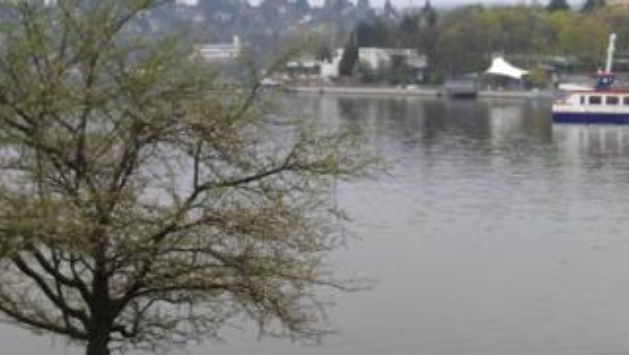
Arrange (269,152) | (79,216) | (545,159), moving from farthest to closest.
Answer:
1. (545,159)
2. (269,152)
3. (79,216)

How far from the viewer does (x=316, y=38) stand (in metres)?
14.8

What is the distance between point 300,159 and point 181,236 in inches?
69.9

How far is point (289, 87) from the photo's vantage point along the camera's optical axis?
1507 cm

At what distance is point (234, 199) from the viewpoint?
14296mm

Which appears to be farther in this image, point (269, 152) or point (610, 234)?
point (610, 234)

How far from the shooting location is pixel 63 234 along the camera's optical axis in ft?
40.9

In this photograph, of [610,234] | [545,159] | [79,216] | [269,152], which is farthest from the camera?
[545,159]

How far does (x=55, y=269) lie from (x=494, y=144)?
197 feet

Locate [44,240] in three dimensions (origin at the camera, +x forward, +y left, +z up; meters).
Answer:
(12.96, 3.05, -0.71)

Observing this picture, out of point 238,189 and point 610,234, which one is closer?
point 238,189

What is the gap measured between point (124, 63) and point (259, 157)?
6.82ft

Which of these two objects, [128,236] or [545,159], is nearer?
[128,236]

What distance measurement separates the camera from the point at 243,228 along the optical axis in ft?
44.1

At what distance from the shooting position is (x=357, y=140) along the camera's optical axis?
15013 mm

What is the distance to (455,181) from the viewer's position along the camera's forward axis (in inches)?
1975

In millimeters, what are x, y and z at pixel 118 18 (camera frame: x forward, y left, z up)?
(13964, 2373, 1924)

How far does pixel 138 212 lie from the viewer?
44.4ft

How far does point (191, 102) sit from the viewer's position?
537 inches

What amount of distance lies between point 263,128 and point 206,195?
3.70 ft

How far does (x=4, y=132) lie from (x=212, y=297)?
319 cm

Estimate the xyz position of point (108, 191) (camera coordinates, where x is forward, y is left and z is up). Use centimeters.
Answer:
(1340, 239, -16)

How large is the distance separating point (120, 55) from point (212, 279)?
9.48 ft
